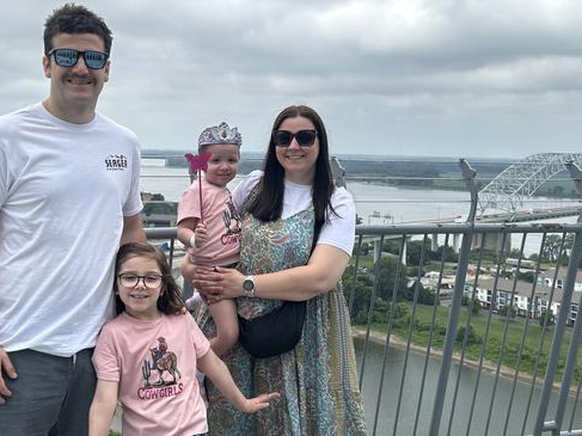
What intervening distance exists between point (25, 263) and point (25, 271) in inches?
1.1

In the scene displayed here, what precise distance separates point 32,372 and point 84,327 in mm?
212

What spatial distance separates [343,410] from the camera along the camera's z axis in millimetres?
2882

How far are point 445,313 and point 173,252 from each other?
1.76 m

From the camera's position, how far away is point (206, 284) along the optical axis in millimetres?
2652

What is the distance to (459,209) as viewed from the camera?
388 cm

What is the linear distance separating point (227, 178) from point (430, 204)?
4.36 feet

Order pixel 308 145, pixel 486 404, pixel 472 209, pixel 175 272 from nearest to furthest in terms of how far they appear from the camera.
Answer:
pixel 308 145 → pixel 175 272 → pixel 472 209 → pixel 486 404

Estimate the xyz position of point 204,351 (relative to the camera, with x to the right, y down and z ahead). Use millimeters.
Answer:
(-333, 518, 2615)

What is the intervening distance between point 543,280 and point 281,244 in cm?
236

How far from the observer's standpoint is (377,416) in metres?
4.02

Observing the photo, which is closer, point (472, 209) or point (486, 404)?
point (472, 209)

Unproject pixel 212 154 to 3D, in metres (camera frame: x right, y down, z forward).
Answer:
(-0.32, -0.26, 2.74)

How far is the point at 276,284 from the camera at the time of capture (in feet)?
8.47

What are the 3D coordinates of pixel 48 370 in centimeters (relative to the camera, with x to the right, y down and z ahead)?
(-81, 51, 225)

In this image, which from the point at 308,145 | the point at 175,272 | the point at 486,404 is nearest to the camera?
the point at 308,145

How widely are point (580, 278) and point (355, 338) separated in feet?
5.17

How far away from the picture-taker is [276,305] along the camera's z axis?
107 inches

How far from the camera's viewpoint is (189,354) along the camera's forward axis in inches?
100

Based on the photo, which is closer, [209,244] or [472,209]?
[209,244]

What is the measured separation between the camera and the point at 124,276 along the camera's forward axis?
2421 mm

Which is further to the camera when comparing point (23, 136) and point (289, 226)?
point (289, 226)

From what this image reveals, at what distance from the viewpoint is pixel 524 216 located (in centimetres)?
412
